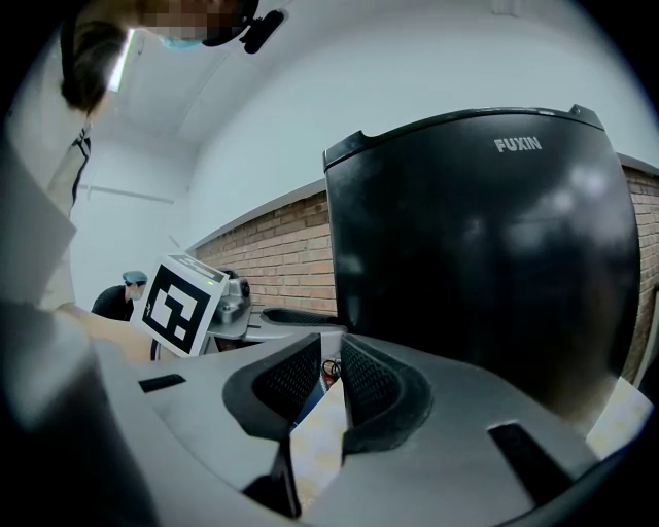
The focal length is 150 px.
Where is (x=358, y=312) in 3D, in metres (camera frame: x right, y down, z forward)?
(0.028, 0.056, 0.150)

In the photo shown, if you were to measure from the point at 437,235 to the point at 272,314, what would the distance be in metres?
0.192

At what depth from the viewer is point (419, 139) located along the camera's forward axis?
0.119 meters

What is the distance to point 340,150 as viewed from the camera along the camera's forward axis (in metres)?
0.166

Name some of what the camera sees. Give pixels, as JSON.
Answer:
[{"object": "fridge", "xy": [484, 257]}]

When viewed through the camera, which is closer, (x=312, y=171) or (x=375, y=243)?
(x=375, y=243)

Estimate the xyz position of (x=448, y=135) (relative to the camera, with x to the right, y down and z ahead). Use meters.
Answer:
(0.112, -0.115, 0.103)

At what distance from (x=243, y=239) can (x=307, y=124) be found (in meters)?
0.892

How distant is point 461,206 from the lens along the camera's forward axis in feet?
0.343

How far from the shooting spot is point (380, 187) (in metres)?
0.144

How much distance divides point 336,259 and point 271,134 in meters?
1.042

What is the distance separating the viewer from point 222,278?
0.483 ft

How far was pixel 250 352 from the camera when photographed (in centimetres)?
6.7

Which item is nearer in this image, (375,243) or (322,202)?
(375,243)

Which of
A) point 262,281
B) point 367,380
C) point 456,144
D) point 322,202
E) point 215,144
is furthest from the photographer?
point 215,144

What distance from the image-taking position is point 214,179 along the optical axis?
1186 millimetres

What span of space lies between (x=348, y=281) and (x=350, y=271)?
1.1 cm

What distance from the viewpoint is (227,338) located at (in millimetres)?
104
